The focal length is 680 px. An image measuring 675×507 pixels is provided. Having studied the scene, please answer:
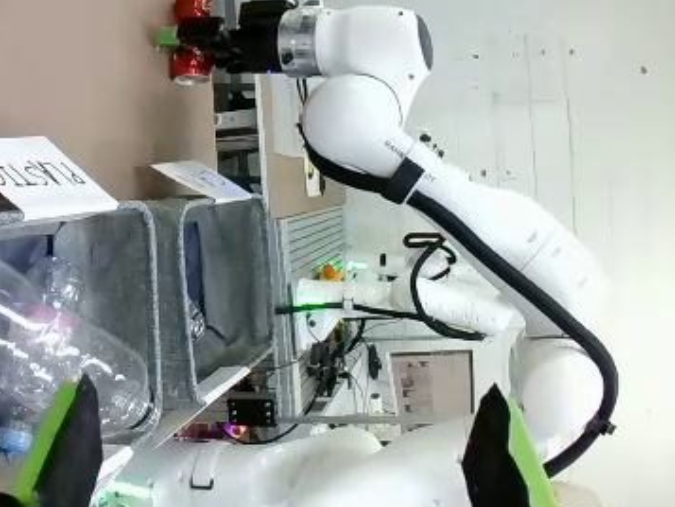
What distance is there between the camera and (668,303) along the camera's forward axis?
2415 mm

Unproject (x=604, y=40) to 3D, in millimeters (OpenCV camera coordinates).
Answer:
(1022, -793, 2373)

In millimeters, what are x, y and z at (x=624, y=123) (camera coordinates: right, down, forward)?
(1086, -480, 2388)

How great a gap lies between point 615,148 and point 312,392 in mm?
1641

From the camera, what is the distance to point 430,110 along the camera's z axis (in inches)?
99.61

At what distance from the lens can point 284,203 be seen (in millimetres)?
1255

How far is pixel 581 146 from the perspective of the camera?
242.8 cm

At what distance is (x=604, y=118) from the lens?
2400 mm

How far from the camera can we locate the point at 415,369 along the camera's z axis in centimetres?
207.1

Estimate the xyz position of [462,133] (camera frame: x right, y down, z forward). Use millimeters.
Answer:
(474, -448, 2514)

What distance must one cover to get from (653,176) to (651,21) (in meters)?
0.59

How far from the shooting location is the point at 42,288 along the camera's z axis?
0.52 meters

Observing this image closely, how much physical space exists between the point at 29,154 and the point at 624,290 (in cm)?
240.0

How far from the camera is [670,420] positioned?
246.2cm

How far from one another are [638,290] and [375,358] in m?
1.31

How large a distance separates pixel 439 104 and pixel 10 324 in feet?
7.31

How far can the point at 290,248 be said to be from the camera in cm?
128.0

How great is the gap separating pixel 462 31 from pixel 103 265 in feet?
7.16
